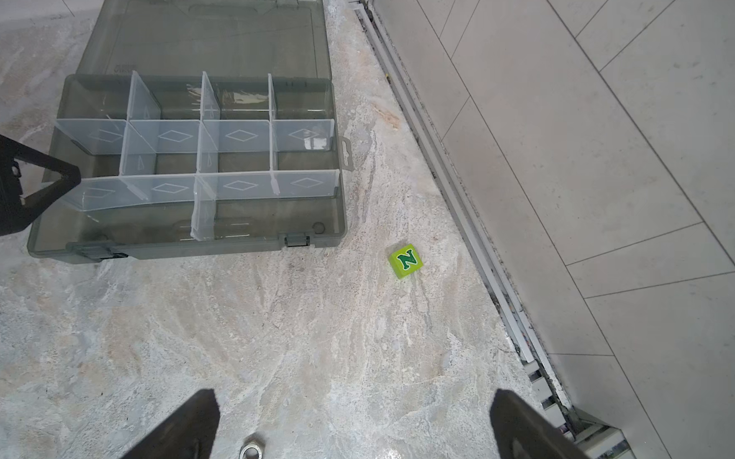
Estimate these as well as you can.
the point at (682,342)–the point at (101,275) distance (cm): 56.1
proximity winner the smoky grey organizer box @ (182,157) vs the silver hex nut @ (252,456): silver hex nut
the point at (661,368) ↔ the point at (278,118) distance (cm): 49.1
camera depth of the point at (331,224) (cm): 35.1
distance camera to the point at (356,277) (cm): 33.5
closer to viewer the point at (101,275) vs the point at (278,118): point at (101,275)
